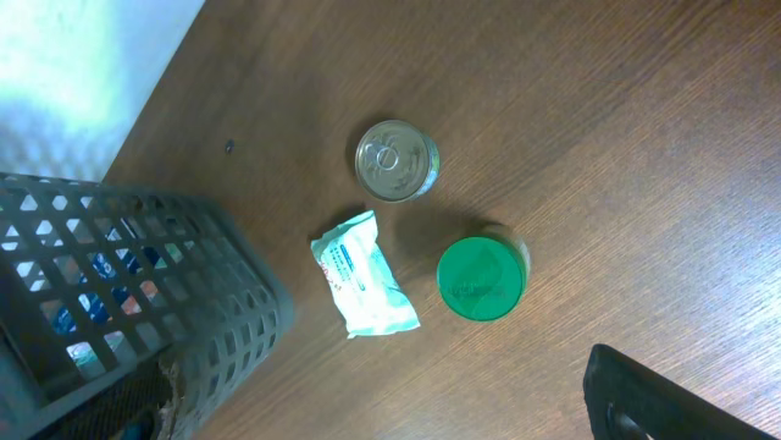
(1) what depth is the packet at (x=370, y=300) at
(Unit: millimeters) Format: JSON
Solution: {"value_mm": 384}
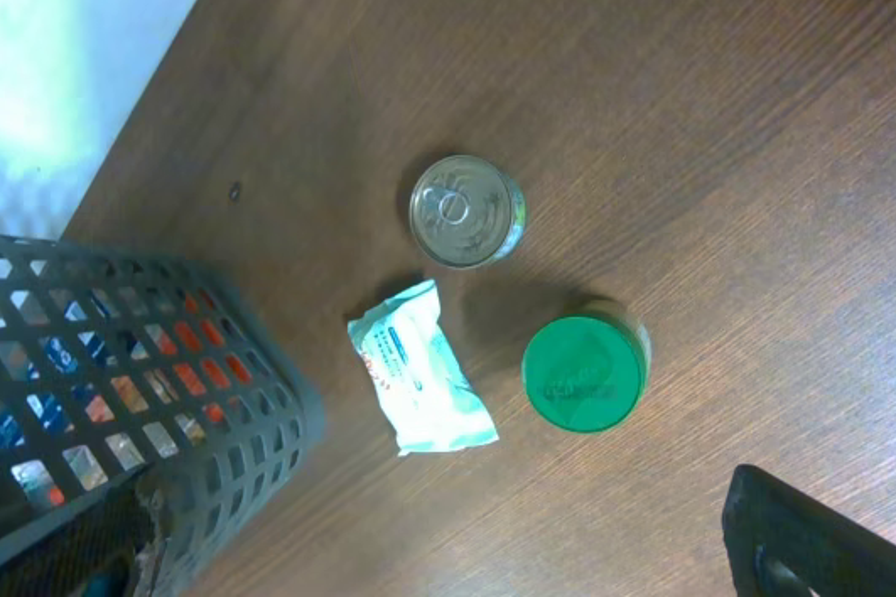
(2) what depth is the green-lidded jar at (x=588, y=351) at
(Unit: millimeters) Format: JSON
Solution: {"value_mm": 295}
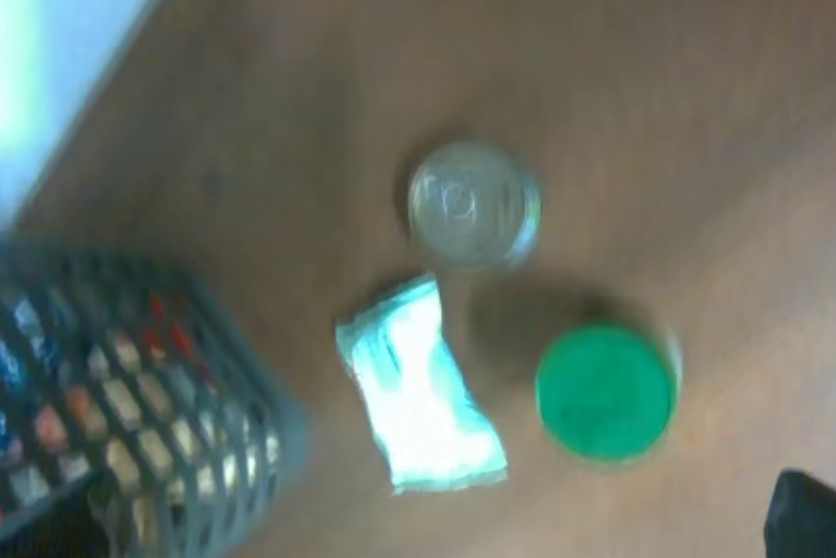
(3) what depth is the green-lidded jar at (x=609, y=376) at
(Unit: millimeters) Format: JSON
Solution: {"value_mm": 299}
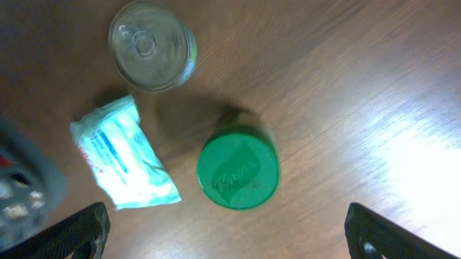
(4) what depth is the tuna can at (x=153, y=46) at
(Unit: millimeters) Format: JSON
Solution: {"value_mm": 212}
